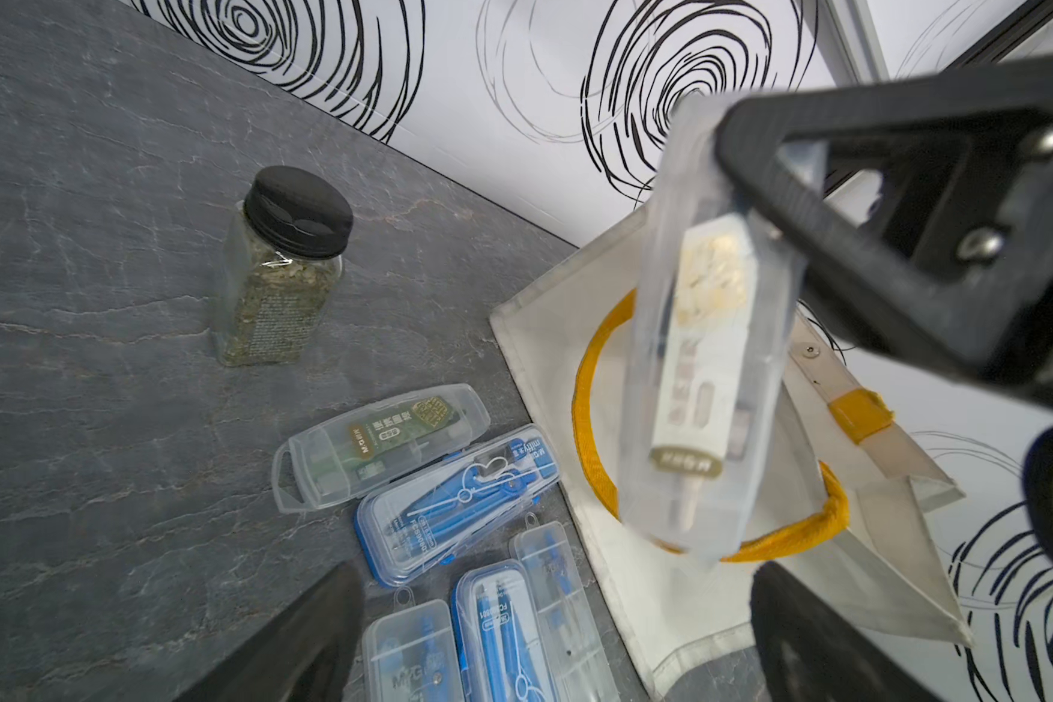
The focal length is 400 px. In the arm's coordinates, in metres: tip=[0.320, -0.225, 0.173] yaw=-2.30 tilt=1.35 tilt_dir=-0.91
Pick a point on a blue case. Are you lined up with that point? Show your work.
Blue case: at (441, 508)
Going straight down, the gripper lands at: (324, 683)
Gap right in the picture ≈ 0.031 m
Gap up in the picture ≈ 0.081 m
Picture right, in the arm's axes = (cos(yaw), sin(yaw)) = (cos(-2.30), sin(-2.30)) = (-0.666, -0.746)
Picture up, in the arm's axes = (-sin(yaw), cos(yaw)) = (0.746, -0.666)
Move = gap right * picture right + gap up * picture up = 0.031 * (-0.666, -0.746) + 0.081 * (0.746, -0.666) = (0.040, -0.077) m
Goal = tip + move = (0.320, -0.225) + (0.040, -0.077) = (0.360, -0.302) m
Distance to move = sqrt(0.040^2 + (-0.077)^2) = 0.087 m
Lined up (within 0.02 m)? 0.087 >= 0.02, so no
